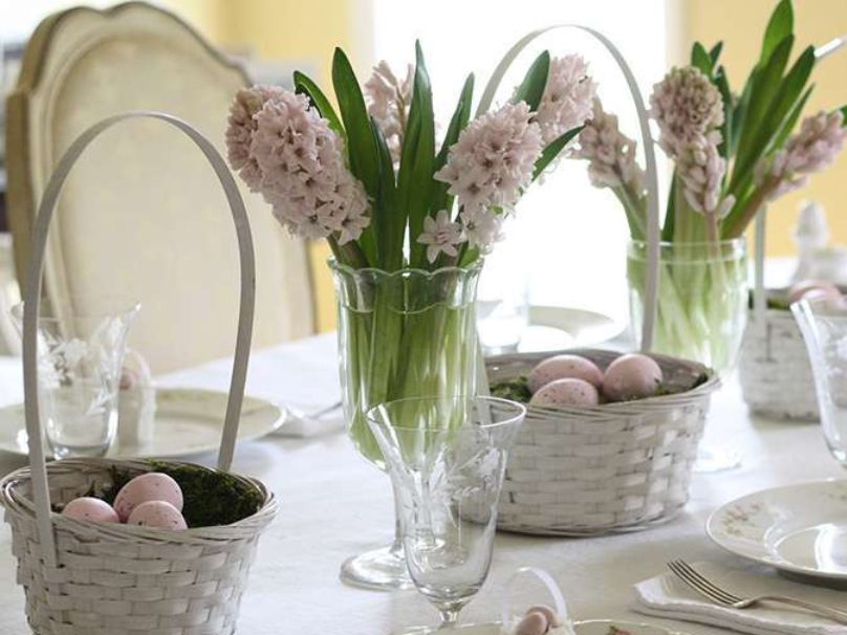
**Question:** Planning a pinch grasp: is the tall glass cylinder vase at pixel (x=400, y=364) narrower than the 0.05 m finger gap? Yes or no?
**Answer:** no

**Question:** Distance of the napkin at pixel (x=795, y=619) from the lens?
**Answer:** 1.71 m

**Question:** Length of the tall glass cylinder vase at pixel (x=400, y=364)?
**Answer:** 0.22 m

**Question:** Report the point-to-point distance between the napkin at pixel (x=795, y=619) and the tall glass cylinder vase at pixel (x=400, y=364).
**Answer:** 0.33 m

